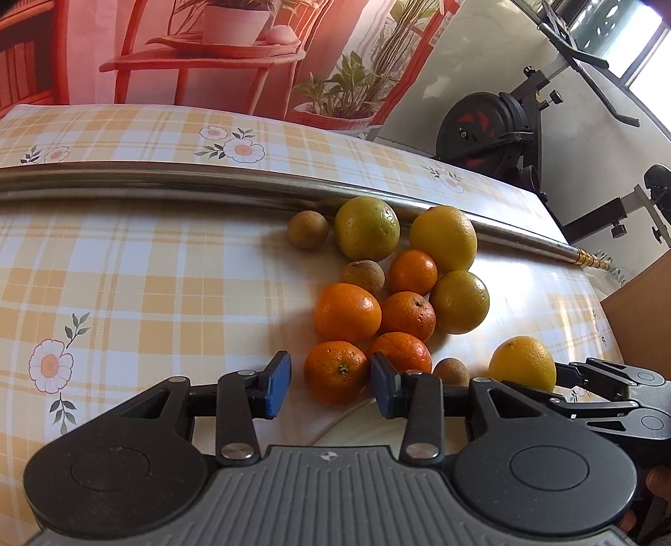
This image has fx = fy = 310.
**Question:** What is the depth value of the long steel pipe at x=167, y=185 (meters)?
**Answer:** About 0.181 meters from the camera.

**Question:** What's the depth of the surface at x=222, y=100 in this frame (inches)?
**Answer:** About 22.3 inches from the camera.

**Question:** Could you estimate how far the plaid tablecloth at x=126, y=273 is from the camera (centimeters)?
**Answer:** I'd say 16.1 centimeters.

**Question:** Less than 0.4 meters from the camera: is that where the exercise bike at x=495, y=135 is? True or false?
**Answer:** False

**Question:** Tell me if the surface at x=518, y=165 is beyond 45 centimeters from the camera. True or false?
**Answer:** True

